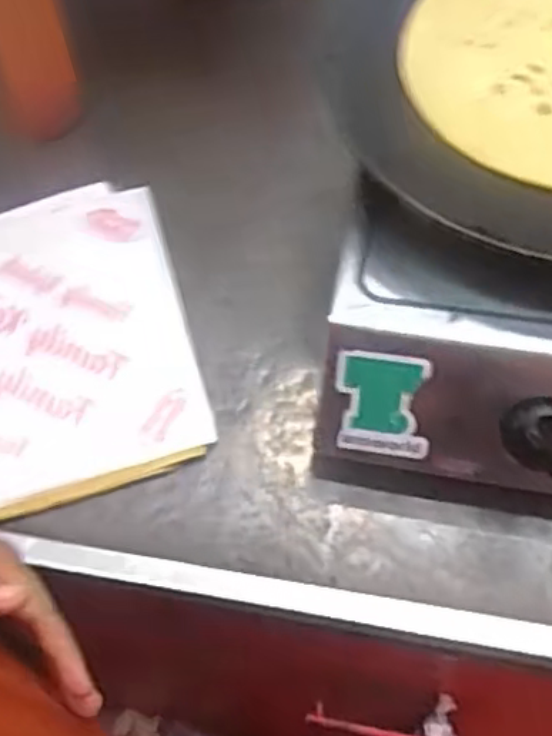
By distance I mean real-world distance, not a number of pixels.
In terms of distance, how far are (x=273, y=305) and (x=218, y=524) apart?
7.44 inches

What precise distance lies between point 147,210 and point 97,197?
47mm

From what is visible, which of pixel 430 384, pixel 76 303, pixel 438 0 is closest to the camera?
pixel 430 384

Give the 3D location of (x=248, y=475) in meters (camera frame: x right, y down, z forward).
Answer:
(-0.020, 0.076, 0.627)

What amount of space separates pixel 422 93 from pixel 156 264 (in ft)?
0.789

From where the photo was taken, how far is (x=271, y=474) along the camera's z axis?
24.80 inches

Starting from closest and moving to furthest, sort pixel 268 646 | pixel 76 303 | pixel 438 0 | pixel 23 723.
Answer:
pixel 23 723
pixel 438 0
pixel 76 303
pixel 268 646

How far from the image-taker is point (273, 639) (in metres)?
0.764

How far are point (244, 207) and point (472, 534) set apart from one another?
32.6 cm

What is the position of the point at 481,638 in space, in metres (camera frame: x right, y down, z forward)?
(0.129, 0.171, 0.564)

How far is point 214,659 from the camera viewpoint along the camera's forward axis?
2.678 ft

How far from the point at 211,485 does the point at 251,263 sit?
0.644 ft

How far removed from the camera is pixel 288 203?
2.449ft

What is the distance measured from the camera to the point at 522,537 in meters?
0.599

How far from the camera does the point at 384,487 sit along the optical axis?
2.033ft

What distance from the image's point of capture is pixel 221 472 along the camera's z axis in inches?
24.67

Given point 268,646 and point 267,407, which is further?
point 268,646

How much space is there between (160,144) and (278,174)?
0.372ft

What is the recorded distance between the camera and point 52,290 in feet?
2.300

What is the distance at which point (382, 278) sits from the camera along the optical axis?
0.573m

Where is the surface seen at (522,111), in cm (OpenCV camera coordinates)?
(15.7, -16.3, 59.9)

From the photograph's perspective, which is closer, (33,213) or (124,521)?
(124,521)

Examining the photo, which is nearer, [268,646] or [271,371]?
[271,371]
